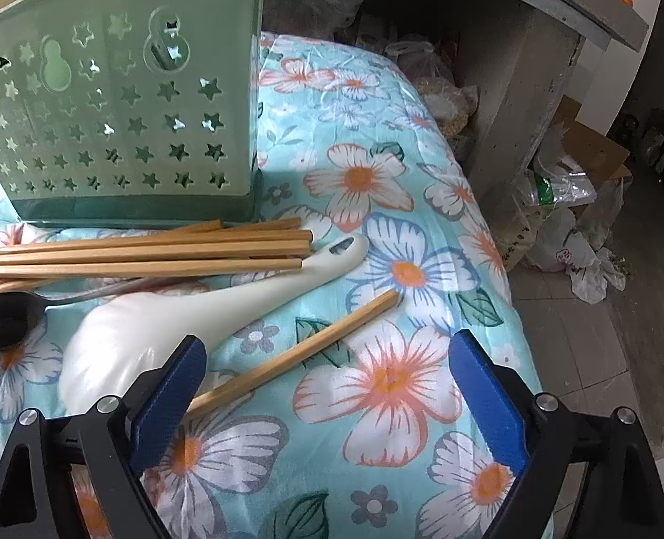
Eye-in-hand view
Not the pixel distance, the real one: how far is the spot at (512,222) from the spot at (501,101)?
329 millimeters

Less than 310 millimeters between the lens and the spot at (501,101)? Yes or no?
no

Which is the far one, the spot at (442,259) or the spot at (118,32)?
the spot at (442,259)

how much further back is the spot at (512,222) compared to the spot at (193,453)
590 millimeters

